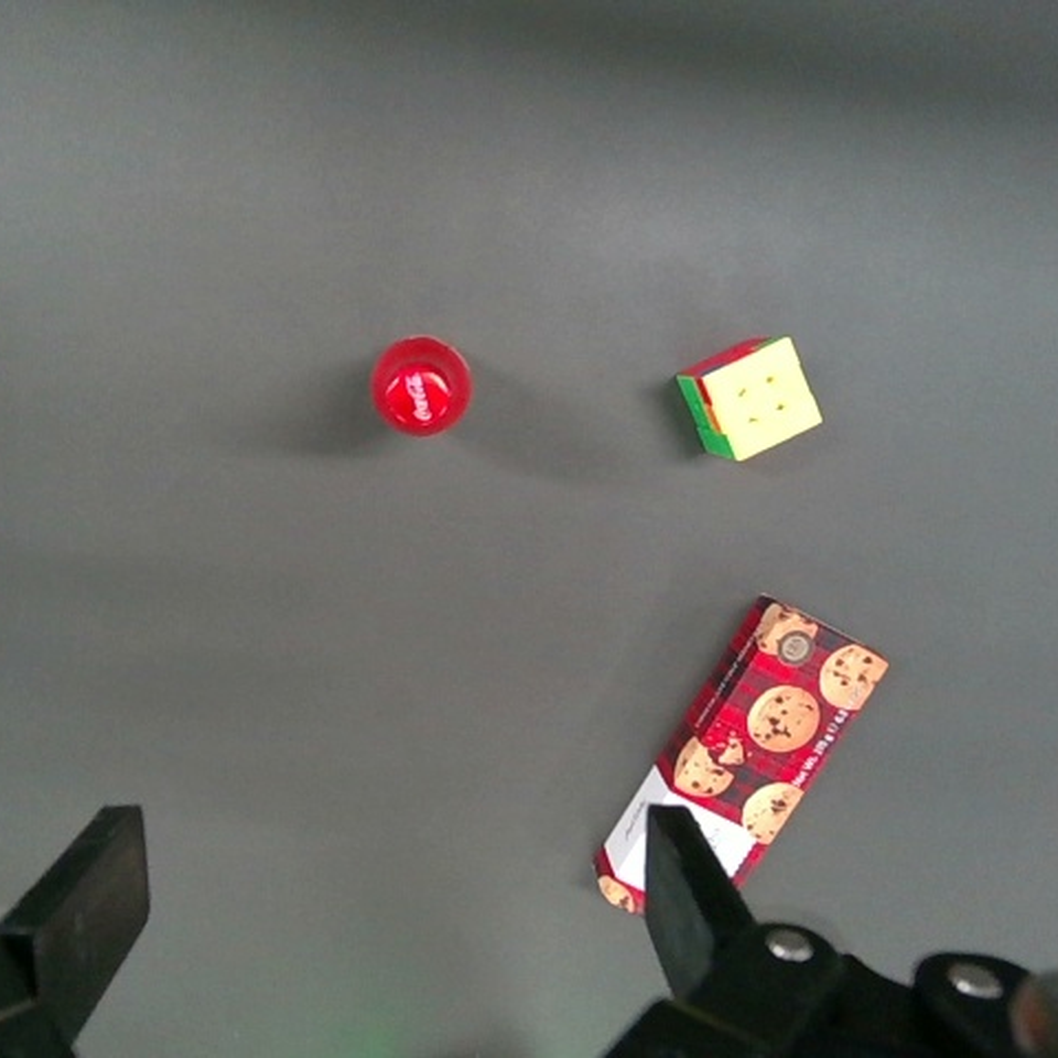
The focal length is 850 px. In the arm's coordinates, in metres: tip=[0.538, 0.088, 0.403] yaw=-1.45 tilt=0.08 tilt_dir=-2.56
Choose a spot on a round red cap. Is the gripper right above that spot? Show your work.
Round red cap: at (422, 386)
Where the gripper would land: (407, 488)
Offset right in the image ≈ 0.010 m
Offset up in the image ≈ 0.071 m
Image right, in the arm's axes = (cos(yaw), sin(yaw)) = (cos(-1.45), sin(-1.45)) = (0.121, -0.993)
Image up, in the arm's axes = (-sin(yaw), cos(yaw)) = (0.993, 0.121)
Move = offset right * image right + offset up * image up = 0.010 * (0.121, -0.993) + 0.071 * (0.993, 0.121) = (0.072, -0.001) m
Goal = tip + move = (0.538, 0.088) + (0.072, -0.001) = (0.610, 0.087) m
Distance to move = sqrt(0.072^2 + (-0.001)^2) = 0.072 m
Lined up (within 0.02 m)? 0.072 >= 0.02, so no
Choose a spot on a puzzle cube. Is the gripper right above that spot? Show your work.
Puzzle cube: at (750, 402)
Where the gripper would land: (407, 488)
Offset right in the image ≈ 0.205 m
Offset up in the image ≈ 0.056 m
Image right, in the arm's axes = (cos(yaw), sin(yaw)) = (cos(-1.45), sin(-1.45)) = (0.121, -0.993)
Image up, in the arm's axes = (-sin(yaw), cos(yaw)) = (0.993, 0.121)
Move = offset right * image right + offset up * image up = 0.205 * (0.121, -0.993) + 0.056 * (0.993, 0.121) = (0.080, -0.197) m
Goal = tip + move = (0.538, 0.088) + (0.080, -0.197) = (0.618, -0.109) m
Distance to move = sqrt(0.080^2 + (-0.197)^2) = 0.213 m
Lined up (within 0.02 m)? 0.213 >= 0.02, so no
